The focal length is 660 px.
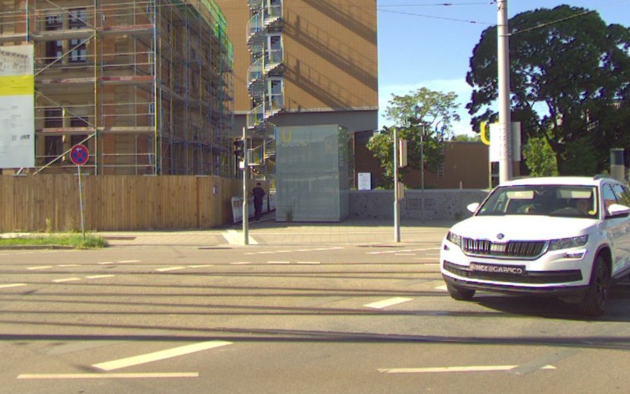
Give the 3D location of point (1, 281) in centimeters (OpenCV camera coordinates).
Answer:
(-523, 139, 1034)

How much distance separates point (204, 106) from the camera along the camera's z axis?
3638cm

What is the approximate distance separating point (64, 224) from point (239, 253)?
31.8 feet

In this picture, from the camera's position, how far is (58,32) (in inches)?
1023

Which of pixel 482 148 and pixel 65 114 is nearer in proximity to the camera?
pixel 65 114

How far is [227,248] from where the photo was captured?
17.8 metres

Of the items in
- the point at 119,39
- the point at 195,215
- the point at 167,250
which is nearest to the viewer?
the point at 167,250

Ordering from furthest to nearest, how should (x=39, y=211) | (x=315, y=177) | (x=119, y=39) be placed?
(x=315, y=177) > (x=119, y=39) > (x=39, y=211)

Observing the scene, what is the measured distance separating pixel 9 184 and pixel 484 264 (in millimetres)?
19008

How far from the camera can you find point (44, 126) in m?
25.9

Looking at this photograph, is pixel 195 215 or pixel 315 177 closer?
pixel 195 215

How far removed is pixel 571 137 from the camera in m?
74.0

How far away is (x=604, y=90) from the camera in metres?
83.7

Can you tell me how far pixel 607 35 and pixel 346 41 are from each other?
36.6 metres

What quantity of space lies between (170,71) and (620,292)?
89.1 ft

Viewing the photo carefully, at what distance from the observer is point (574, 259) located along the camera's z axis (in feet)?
27.4

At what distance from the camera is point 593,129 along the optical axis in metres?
69.5

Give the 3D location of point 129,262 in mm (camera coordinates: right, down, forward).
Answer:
(-3854, 1328, 13271)

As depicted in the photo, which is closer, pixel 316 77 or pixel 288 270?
pixel 288 270

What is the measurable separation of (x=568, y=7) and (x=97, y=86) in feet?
191

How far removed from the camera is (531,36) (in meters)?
80.7

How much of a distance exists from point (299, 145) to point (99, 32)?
995cm

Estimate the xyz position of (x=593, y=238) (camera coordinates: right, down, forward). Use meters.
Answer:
(3.14, 0.45, 8.37)
